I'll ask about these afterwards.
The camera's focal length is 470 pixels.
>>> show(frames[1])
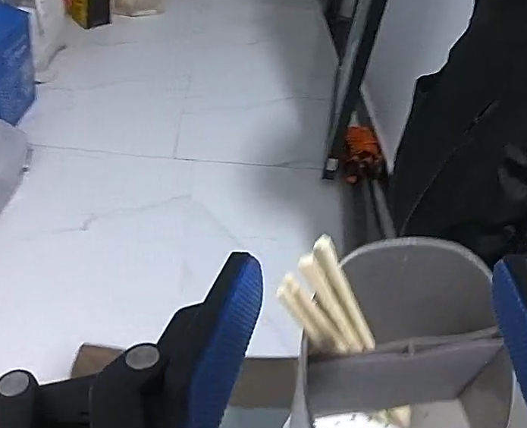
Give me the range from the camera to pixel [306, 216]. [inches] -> approx. 42.5 inches
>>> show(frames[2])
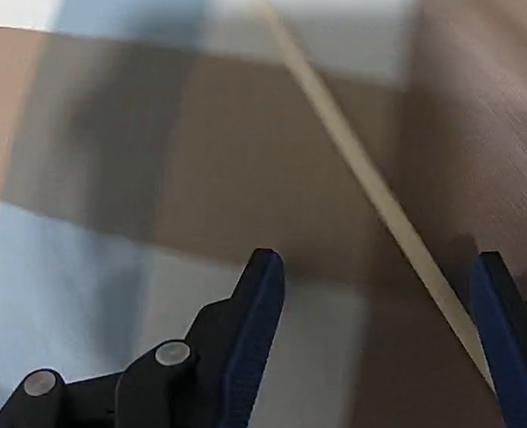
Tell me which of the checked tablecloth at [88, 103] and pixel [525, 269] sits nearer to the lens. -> pixel [525, 269]
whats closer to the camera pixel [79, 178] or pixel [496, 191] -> pixel [496, 191]
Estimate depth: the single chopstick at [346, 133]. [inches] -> approx. 5.3 inches
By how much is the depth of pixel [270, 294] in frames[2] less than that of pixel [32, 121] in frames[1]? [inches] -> 42.1 inches
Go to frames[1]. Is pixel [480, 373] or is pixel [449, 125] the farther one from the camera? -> pixel [449, 125]
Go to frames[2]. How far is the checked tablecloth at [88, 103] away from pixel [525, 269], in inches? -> approx. 5.9 inches
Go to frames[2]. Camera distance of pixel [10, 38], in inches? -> approx. 6.2 inches
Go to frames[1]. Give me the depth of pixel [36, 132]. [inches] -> approx. 45.4 inches
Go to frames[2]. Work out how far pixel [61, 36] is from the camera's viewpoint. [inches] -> approx. 6.1 inches
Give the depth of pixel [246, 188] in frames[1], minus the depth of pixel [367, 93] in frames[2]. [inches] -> 39.0 inches
